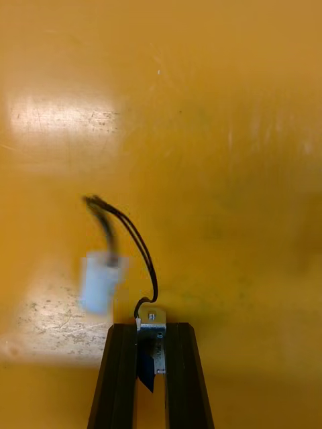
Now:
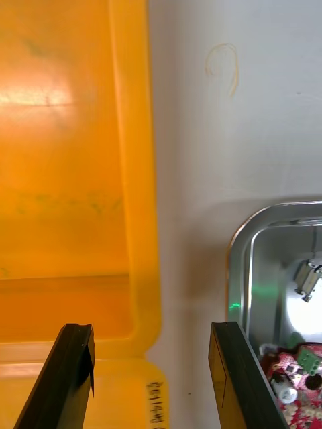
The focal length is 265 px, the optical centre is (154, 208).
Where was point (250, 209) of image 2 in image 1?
out of view
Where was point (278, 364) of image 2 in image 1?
out of view
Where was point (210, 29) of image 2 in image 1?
out of view
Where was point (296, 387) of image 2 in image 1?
out of view
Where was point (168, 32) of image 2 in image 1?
out of view
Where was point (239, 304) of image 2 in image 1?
out of view
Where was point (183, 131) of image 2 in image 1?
out of view
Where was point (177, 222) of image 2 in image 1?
out of view
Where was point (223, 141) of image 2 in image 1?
out of view
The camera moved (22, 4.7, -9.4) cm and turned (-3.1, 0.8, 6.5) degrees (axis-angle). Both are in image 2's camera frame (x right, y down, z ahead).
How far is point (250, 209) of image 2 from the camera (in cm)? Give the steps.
Same point in image 1: out of view, so can't triangulate
Depth by eye ≈ 20.4 cm
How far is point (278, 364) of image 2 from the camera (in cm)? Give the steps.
Same point in image 1: out of view, so can't triangulate
Depth by eye ≈ 23.6 cm
